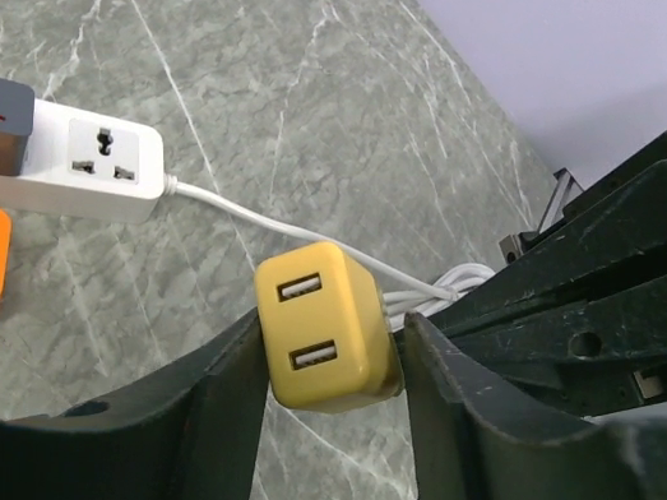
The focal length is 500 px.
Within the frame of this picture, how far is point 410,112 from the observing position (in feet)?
1.700

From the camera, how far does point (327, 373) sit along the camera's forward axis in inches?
4.74

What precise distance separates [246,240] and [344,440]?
0.473 ft

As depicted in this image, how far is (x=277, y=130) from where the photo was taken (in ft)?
1.293

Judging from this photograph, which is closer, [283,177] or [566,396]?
[566,396]

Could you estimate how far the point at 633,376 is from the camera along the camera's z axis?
0.157 metres

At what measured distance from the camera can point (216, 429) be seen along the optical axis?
9.0 cm

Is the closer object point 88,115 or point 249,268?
point 88,115

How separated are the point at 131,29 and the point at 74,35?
0.133ft

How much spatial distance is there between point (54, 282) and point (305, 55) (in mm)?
299

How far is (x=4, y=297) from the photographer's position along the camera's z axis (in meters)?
0.243

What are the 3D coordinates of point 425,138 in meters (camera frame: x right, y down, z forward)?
(0.095, -0.115, 0.513)

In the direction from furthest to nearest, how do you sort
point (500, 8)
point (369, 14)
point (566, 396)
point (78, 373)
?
point (500, 8)
point (369, 14)
point (78, 373)
point (566, 396)

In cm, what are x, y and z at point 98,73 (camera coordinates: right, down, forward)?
(-14.8, -11.2, 32.4)

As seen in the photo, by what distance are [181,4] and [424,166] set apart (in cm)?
25.2

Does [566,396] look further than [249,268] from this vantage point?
No

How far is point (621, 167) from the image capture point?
0.153m

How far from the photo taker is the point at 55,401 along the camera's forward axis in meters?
0.236

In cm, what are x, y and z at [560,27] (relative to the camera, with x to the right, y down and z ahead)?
(27.2, -26.7, 58.6)

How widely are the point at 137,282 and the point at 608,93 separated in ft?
1.924

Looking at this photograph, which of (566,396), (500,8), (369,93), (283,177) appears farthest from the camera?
(500,8)

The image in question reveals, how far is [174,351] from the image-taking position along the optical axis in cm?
27.7

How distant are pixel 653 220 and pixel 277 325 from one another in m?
0.105
